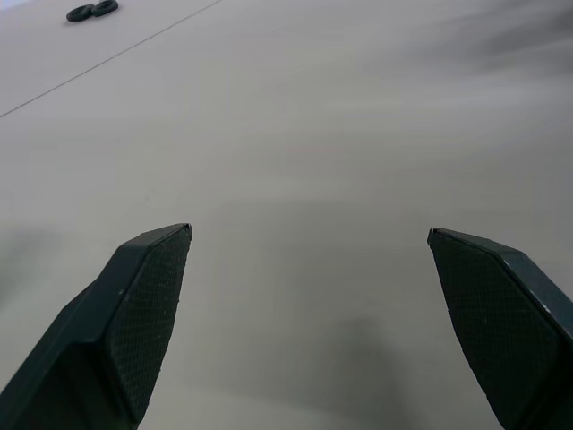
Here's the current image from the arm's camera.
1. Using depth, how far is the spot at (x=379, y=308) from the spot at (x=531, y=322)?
2.1 in
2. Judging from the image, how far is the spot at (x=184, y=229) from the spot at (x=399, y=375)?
2.8 in
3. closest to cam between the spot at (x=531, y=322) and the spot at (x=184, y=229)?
the spot at (x=531, y=322)
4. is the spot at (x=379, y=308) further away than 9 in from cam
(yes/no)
no
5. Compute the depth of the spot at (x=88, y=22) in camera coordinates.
18.6 in
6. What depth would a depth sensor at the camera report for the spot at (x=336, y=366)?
4.1 in
